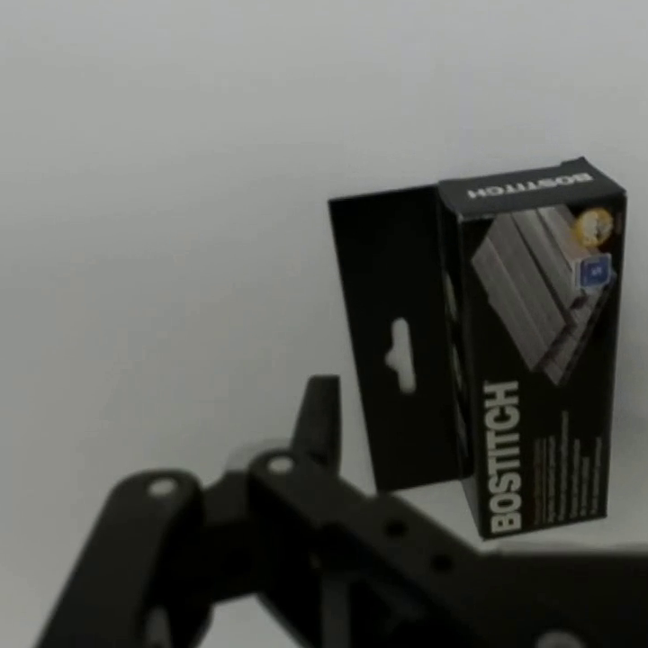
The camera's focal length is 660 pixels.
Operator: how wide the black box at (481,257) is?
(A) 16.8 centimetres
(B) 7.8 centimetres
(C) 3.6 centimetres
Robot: (B) 7.8 centimetres
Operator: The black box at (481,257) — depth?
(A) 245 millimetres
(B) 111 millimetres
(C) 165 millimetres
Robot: (C) 165 millimetres
